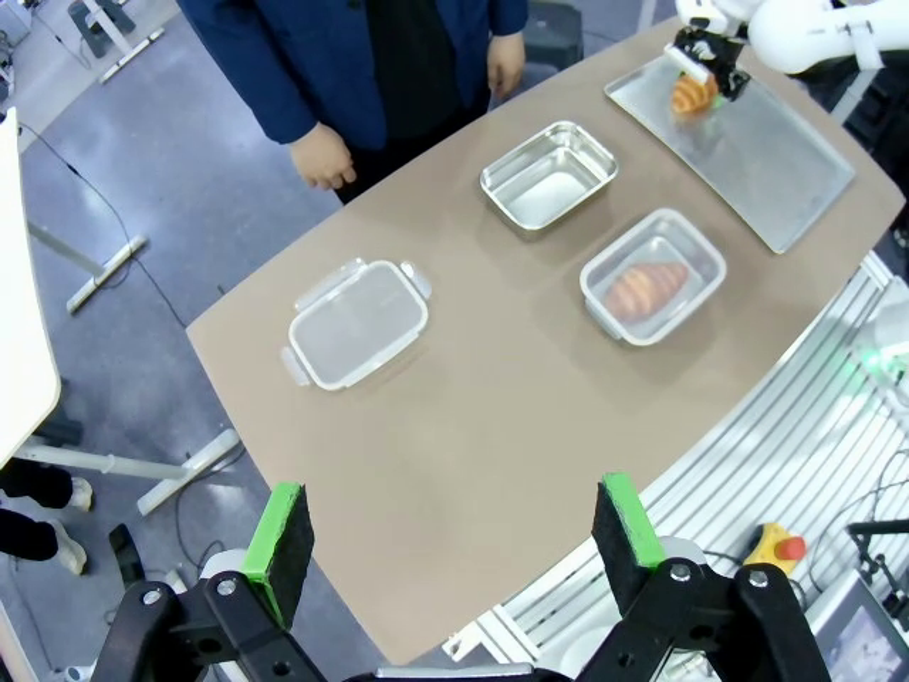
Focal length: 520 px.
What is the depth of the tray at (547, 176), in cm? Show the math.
True size ≈ 12.2 cm
Edges: (524, 143), (574, 207)
Apparent size = √((574 - 524)² + (207 - 143)²) = 81 px
Distance = focal length × true size / apparent size = 520 × 12.2 / 81 = 78.3 cm
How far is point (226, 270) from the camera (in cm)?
181.5
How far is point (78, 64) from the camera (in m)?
2.456
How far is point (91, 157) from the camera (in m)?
2.119
